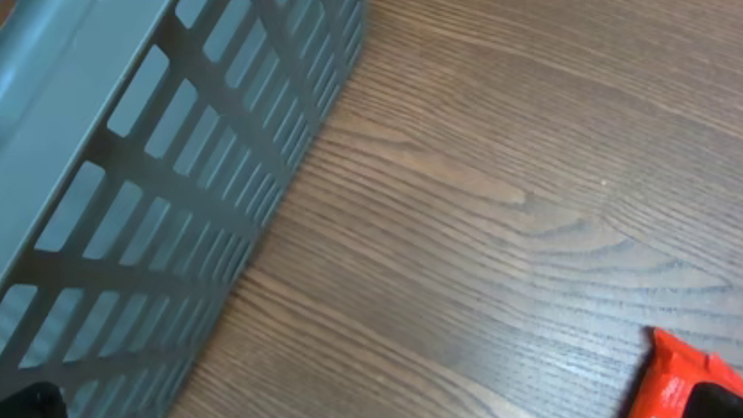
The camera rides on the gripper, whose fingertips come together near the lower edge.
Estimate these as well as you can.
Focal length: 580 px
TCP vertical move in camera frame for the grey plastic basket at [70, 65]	up
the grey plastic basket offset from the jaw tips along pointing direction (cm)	6.0
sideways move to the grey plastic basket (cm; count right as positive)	-6.6
